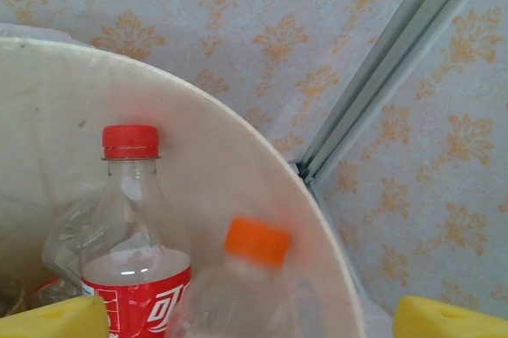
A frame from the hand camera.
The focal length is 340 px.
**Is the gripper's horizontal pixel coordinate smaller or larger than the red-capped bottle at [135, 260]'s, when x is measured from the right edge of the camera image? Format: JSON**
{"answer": "smaller"}

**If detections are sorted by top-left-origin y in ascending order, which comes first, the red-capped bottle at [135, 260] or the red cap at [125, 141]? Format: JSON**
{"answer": "the red cap"}

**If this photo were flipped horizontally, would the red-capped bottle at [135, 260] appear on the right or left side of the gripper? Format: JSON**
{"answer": "right"}

